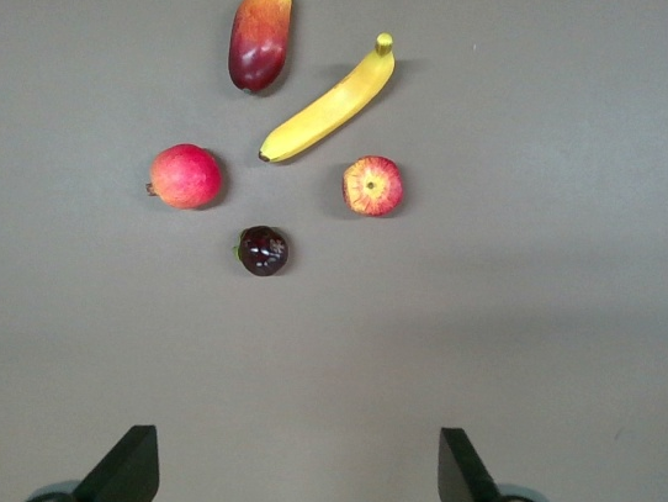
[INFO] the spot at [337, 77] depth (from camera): 0.593 m
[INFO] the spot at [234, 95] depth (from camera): 0.598 m
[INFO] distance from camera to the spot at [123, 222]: 0.615 m
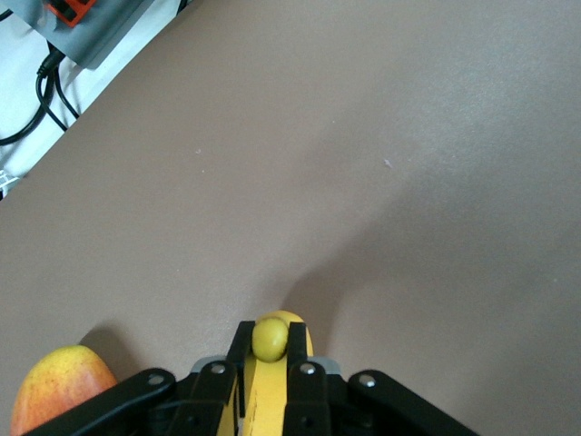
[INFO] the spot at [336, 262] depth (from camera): 0.230 m
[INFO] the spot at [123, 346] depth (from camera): 0.241 m
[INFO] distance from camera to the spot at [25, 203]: 0.261 m
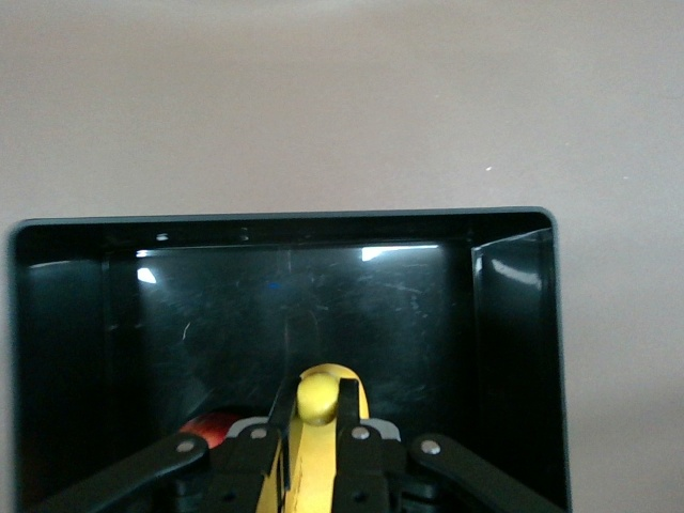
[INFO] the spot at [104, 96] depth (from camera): 0.321 m
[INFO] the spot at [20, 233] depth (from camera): 0.216 m
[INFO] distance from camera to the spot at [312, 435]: 0.158 m
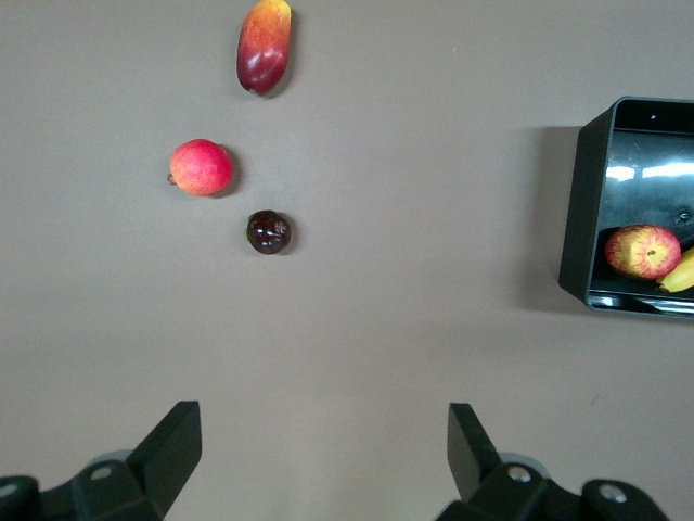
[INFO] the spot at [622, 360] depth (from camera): 0.591 m
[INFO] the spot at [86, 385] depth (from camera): 0.666 m
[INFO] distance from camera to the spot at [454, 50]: 0.564 m
